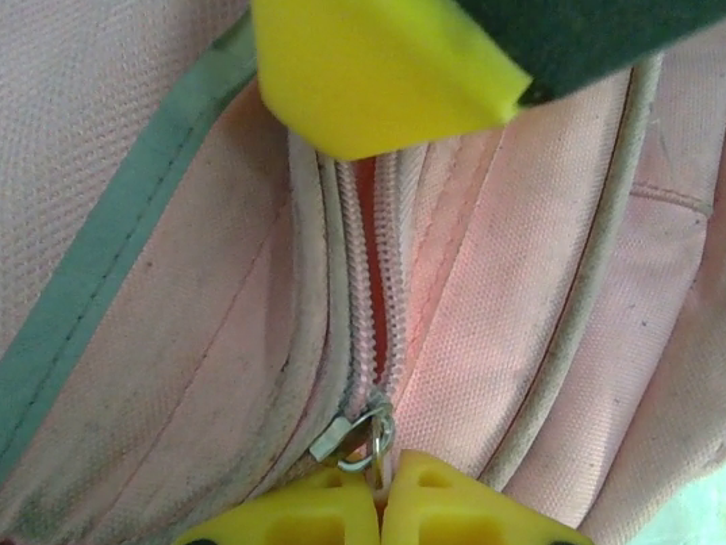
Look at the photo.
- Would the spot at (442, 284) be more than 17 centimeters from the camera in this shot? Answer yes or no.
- No.
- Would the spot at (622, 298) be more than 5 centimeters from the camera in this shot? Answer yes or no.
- Yes.
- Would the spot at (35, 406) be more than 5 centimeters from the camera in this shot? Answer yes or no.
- Yes.
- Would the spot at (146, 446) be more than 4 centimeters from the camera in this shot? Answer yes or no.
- Yes.
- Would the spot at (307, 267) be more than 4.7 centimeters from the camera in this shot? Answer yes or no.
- Yes.
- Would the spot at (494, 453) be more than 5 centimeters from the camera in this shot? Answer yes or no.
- Yes.
